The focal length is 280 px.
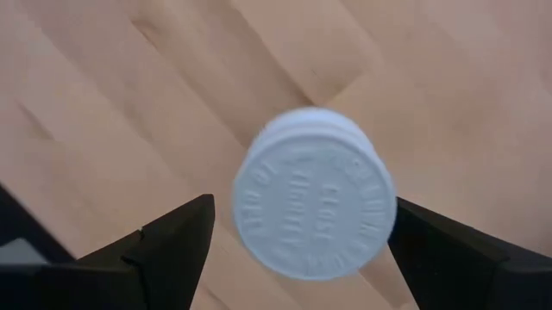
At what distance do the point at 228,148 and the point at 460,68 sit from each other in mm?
133

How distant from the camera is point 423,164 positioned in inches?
6.17

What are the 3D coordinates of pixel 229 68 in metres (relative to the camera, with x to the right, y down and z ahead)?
(-0.025, -0.051, 0.161)

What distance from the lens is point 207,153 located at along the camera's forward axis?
172 millimetres

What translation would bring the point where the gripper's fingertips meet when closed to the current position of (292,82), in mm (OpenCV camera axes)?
(0, -60, 49)

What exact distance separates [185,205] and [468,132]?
0.149 m

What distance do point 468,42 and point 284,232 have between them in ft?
0.462

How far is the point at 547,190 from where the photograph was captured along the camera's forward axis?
151 millimetres

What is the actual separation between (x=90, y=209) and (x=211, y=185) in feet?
0.296

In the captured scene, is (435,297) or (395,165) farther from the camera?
(395,165)

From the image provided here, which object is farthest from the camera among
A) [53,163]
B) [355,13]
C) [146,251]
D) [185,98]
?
[53,163]

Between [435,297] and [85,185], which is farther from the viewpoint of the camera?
[85,185]

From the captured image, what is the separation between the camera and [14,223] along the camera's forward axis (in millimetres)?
201

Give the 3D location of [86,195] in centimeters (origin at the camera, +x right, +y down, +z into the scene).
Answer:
(-12.7, 2.6, 18.9)

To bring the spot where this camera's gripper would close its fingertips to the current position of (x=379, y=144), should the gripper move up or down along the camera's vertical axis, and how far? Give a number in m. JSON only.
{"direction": "up", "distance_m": 0.026}

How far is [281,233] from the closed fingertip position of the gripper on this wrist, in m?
0.031

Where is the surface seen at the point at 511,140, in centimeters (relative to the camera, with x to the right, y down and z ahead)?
(12.7, -0.9, 14.9)

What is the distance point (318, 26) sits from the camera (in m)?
0.150

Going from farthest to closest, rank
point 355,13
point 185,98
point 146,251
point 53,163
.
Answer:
1. point 53,163
2. point 185,98
3. point 355,13
4. point 146,251

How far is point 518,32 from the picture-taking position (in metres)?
0.139

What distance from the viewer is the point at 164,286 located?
68 mm

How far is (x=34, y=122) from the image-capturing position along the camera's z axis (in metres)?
0.184

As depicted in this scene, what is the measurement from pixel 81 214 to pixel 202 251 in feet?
0.485

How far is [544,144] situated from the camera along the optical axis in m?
0.147

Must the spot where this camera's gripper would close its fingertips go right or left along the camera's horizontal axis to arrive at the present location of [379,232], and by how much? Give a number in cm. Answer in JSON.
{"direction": "right", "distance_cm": 1.9}
